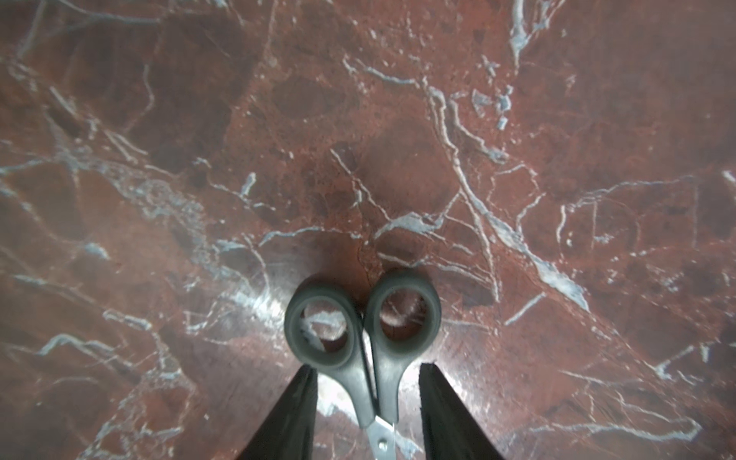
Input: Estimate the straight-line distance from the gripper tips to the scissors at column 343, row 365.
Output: 0.6 inches
